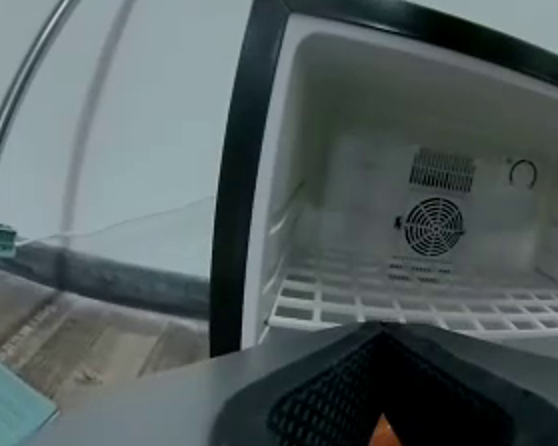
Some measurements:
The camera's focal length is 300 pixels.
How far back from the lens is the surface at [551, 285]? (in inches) 11.3 inches.
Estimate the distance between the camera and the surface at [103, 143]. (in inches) 21.1 inches.
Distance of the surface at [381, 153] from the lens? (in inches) 13.5 inches.
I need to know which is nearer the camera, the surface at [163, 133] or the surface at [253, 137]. The surface at [253, 137].
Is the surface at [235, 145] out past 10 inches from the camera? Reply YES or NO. NO.
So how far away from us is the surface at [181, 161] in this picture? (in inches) 21.0 inches.
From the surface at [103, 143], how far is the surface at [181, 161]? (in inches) 6.1 inches.
